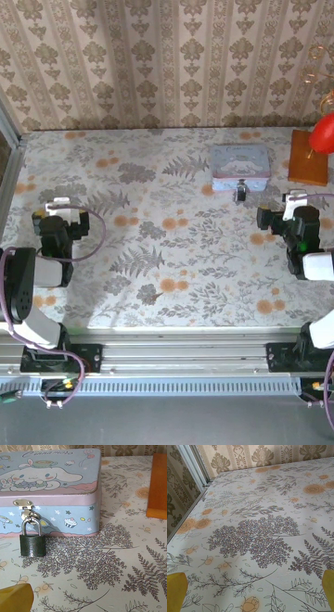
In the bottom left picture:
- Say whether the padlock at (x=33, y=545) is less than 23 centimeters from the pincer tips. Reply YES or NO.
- YES
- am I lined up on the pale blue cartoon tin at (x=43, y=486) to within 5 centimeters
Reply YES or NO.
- NO
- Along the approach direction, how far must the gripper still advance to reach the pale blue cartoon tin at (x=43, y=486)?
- 11.0 centimeters
